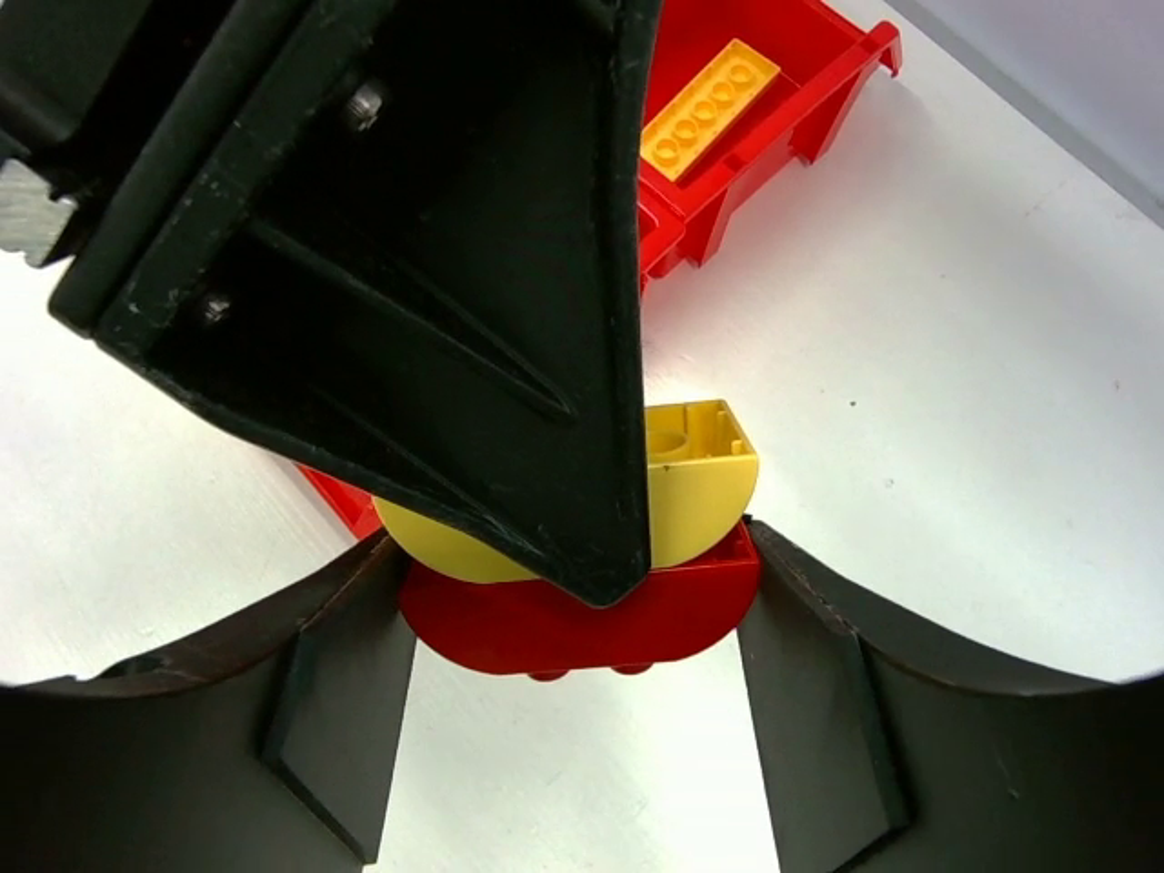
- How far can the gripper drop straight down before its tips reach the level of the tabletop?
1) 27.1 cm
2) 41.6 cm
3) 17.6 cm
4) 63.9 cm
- 3) 17.6 cm
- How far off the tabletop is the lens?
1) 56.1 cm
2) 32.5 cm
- 2) 32.5 cm
